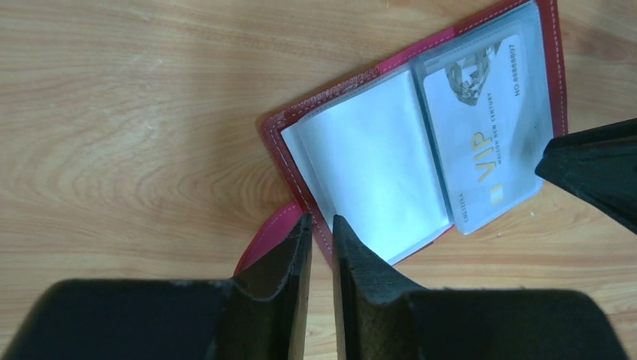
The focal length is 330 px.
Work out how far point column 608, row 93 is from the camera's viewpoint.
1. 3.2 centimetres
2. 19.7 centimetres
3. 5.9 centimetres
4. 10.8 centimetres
2. 19.7 centimetres
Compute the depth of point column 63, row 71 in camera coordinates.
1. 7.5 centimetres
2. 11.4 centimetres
2. 11.4 centimetres
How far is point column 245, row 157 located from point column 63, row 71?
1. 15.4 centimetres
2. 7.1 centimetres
2. 7.1 centimetres
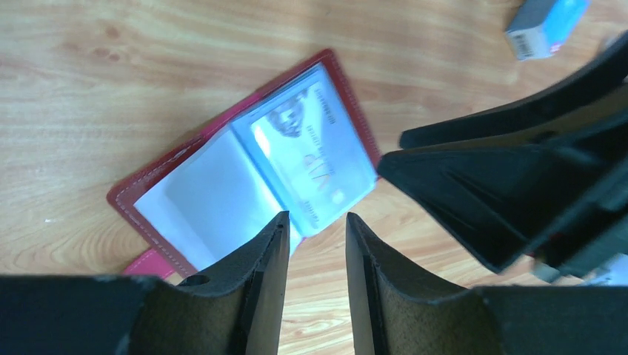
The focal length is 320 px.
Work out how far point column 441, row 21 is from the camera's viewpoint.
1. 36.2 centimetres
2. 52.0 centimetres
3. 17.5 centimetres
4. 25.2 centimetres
4. 25.2 centimetres
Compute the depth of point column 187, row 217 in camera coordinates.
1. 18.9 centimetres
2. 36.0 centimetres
1. 18.9 centimetres
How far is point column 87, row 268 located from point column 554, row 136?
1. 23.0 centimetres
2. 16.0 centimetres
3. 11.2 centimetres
1. 23.0 centimetres
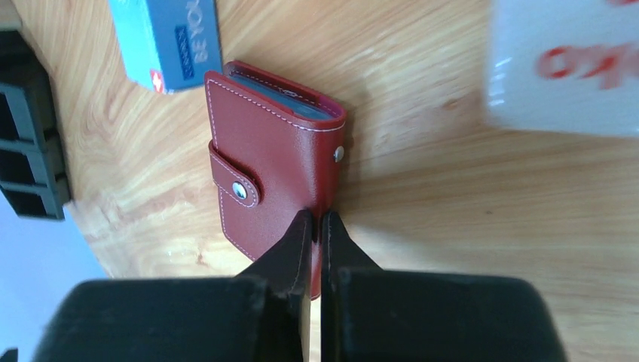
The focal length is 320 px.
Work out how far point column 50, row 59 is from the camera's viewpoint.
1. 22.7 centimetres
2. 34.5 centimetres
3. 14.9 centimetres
2. 34.5 centimetres
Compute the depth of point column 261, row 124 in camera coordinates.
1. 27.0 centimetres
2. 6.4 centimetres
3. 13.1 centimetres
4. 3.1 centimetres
3. 13.1 centimetres
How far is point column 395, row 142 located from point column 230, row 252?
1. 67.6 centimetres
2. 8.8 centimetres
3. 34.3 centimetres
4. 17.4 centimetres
4. 17.4 centimetres
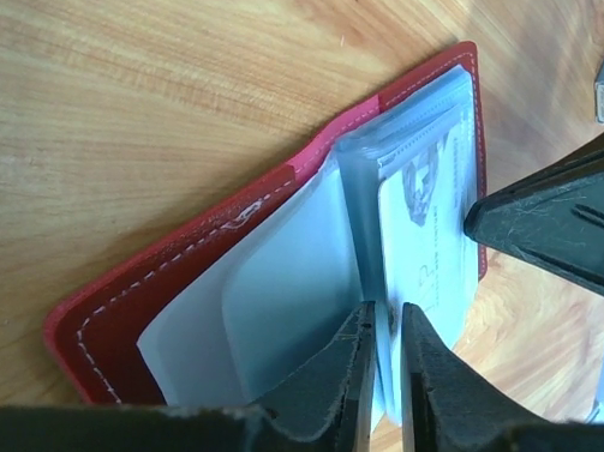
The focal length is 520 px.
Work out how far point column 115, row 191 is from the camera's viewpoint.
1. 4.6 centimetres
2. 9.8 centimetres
2. 9.8 centimetres
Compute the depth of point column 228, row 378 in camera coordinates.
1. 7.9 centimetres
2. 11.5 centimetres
2. 11.5 centimetres
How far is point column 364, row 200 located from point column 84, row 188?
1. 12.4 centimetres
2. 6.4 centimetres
2. 6.4 centimetres
